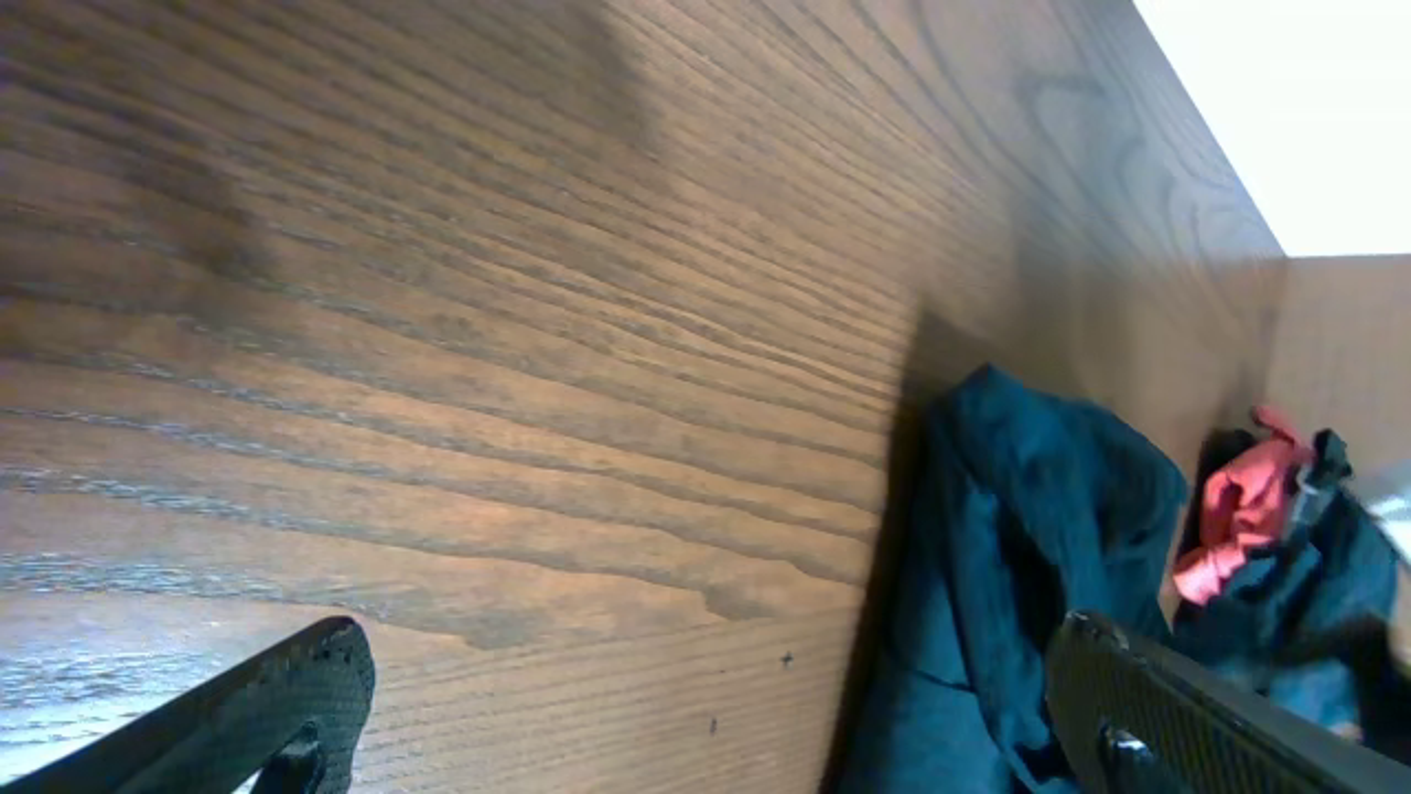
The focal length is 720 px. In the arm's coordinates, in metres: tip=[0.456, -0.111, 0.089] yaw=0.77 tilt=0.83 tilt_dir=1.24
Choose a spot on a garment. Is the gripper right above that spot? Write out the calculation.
Garment: at (1050, 495)
Spot straight below the gripper: (416, 507)
Offset right in the picture ≈ 0.219 m
Offset up in the picture ≈ -0.023 m
Picture right, in the arm's axes = (cos(yaw), sin(yaw)) = (cos(0.77), sin(0.77)) = (0.718, 0.696)
Picture up, in the arm's axes = (-sin(yaw), cos(yaw)) = (-0.696, 0.718)
Move = offset right · picture right + offset up · picture up = 0.219 · (0.718, 0.696) + (-0.023) · (-0.696, 0.718) = (0.173, 0.136) m
Goal = tip + move = (0.456, -0.111) + (0.173, 0.136) = (0.629, 0.025) m
Length of the move = √(0.173² + 0.136²) = 0.220 m
Lined up (within 0.02 m)? 0.220 ≥ 0.02, so no
